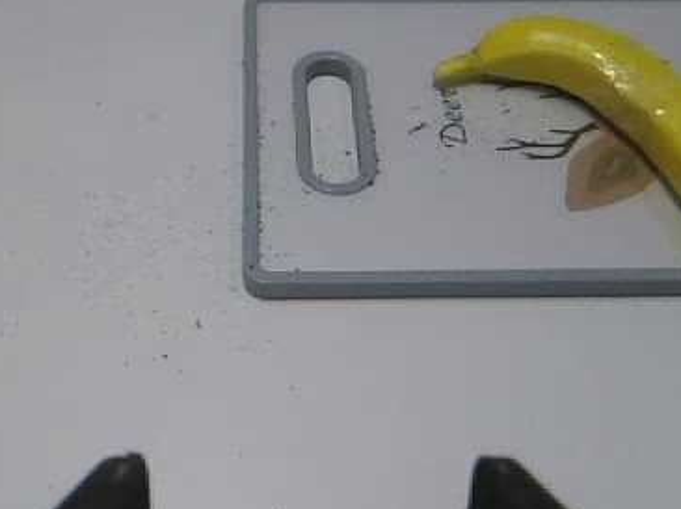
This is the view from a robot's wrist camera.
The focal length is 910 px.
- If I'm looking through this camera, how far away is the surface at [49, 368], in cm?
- About 39.0 centimetres
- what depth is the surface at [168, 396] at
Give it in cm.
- About 38.3 centimetres
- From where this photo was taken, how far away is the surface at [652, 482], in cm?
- About 36.5 centimetres
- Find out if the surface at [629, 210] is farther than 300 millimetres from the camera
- Yep
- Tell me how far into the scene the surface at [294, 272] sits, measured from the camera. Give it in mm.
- About 425 millimetres
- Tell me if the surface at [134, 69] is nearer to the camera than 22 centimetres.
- Nope
